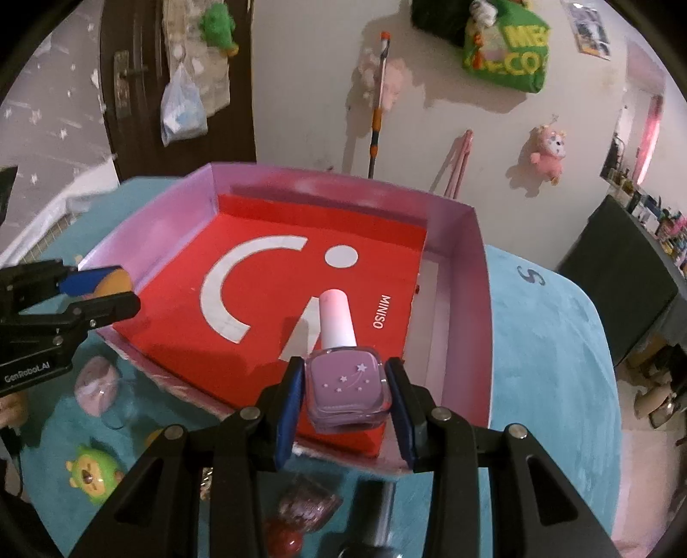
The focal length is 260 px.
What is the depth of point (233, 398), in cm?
16.0
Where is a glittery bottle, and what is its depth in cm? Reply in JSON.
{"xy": [307, 507], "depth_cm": 10.1}
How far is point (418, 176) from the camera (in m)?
1.09
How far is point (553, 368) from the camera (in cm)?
18.4
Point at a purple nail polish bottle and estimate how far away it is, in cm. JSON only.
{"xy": [348, 386], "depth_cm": 10.2}
